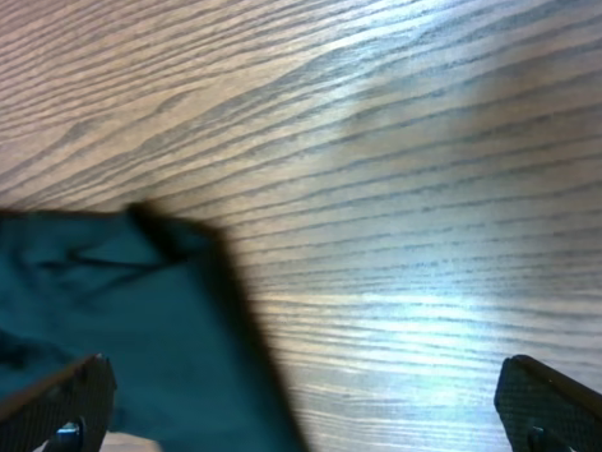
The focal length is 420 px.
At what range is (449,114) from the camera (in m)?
0.165

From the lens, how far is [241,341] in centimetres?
25.6

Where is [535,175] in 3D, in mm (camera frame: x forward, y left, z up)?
(162, -93, 20)

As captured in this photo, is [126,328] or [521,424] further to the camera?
[126,328]

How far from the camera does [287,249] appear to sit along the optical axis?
8.81 inches

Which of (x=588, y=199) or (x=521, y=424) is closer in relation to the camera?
(x=521, y=424)

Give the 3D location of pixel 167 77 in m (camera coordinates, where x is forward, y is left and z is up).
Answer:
(0.207, 0.067, 0.075)

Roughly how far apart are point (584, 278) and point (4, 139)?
1.121 ft

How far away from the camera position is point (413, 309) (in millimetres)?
209

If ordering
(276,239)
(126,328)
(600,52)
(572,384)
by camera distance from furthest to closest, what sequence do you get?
(126,328) → (276,239) → (600,52) → (572,384)

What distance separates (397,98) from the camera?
17.0cm

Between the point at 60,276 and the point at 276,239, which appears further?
the point at 60,276

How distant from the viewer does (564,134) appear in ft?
0.502

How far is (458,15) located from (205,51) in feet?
0.366

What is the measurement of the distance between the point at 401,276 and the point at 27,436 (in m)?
0.167

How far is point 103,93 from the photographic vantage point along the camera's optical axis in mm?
227

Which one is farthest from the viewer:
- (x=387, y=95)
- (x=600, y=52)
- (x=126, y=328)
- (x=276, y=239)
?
(x=126, y=328)

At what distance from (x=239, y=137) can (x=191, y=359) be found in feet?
0.500

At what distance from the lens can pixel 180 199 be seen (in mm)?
238

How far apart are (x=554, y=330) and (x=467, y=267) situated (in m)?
0.048

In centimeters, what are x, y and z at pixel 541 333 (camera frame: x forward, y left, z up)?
(18.9, -11.1, -5.0)

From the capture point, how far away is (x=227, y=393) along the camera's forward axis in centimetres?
27.2

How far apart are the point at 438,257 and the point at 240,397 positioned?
16.1 cm
